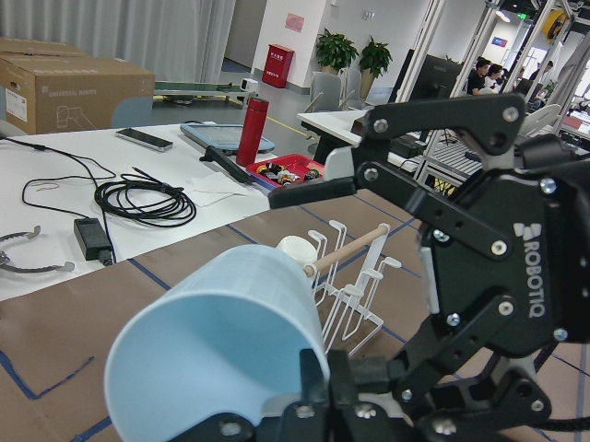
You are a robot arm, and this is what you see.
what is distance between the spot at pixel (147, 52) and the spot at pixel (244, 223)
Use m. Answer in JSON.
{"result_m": 3.536}
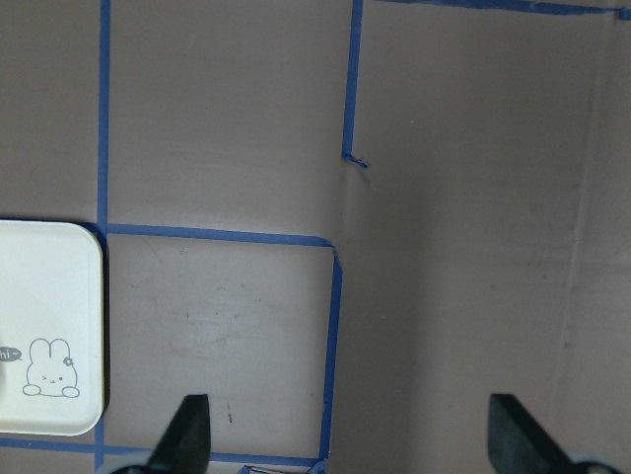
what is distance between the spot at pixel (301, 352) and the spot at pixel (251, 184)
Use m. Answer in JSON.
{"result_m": 0.180}
